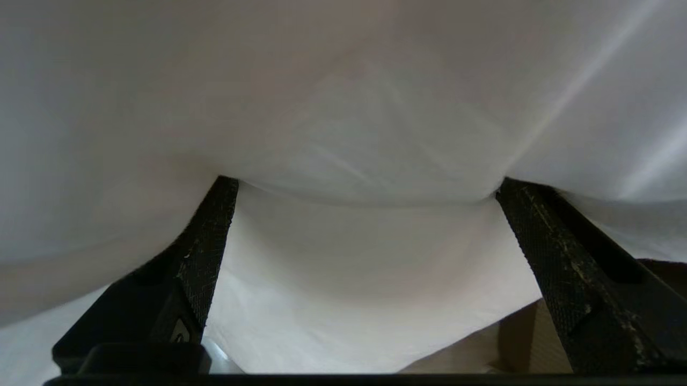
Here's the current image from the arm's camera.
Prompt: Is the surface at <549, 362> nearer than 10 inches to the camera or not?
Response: No.

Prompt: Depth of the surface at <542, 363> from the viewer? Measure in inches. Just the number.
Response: 24.6

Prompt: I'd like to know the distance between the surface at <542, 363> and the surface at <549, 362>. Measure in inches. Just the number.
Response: 0.6

